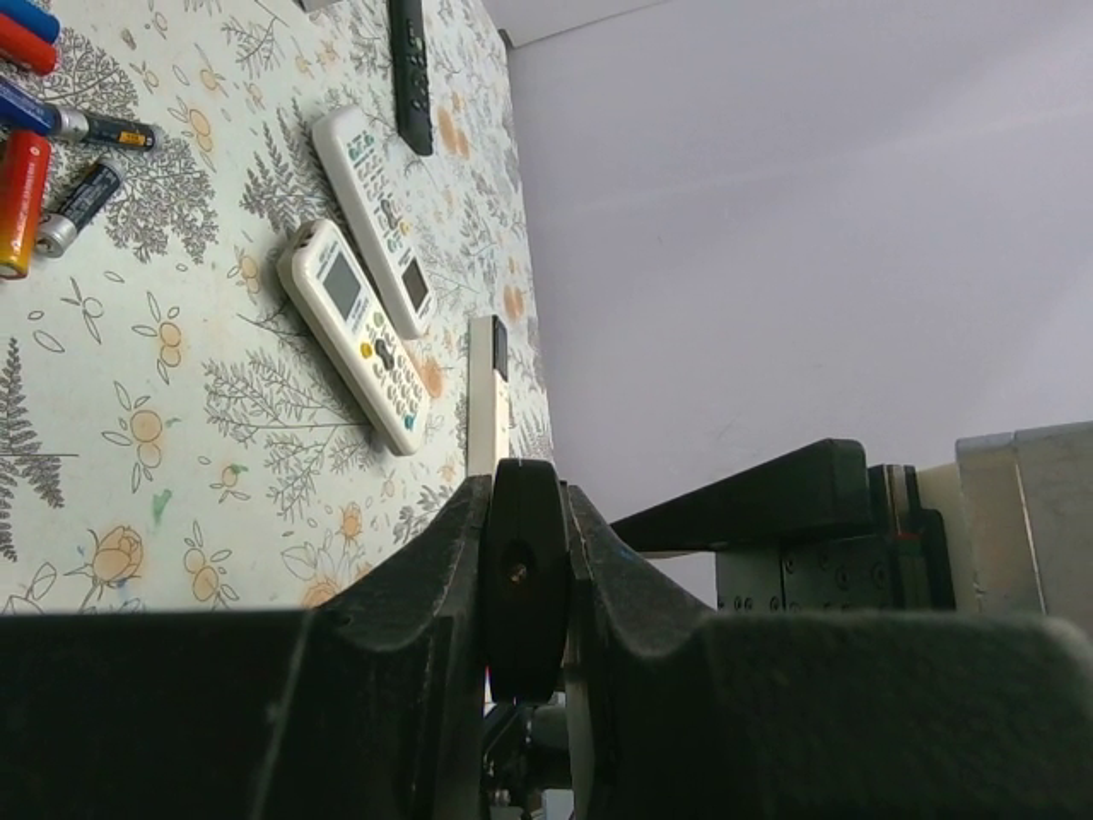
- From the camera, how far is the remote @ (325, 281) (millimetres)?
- 309 mm
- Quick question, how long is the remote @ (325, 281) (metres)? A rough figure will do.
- 0.13 m
